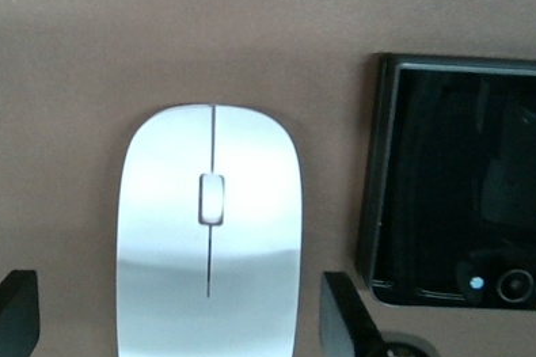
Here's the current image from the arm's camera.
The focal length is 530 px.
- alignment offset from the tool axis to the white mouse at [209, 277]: Right 0.010 m and up 0.011 m
